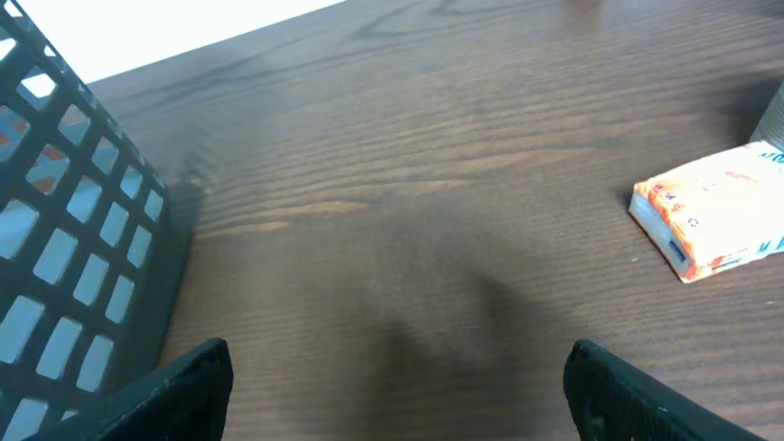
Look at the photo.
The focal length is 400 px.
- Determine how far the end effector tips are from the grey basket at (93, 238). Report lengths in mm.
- 198 mm.
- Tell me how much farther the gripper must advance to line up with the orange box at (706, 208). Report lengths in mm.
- 107 mm.
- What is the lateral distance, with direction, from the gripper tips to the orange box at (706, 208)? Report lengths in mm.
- Right 154 mm.
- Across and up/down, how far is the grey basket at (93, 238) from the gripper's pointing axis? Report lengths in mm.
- Left 160 mm; down 28 mm.
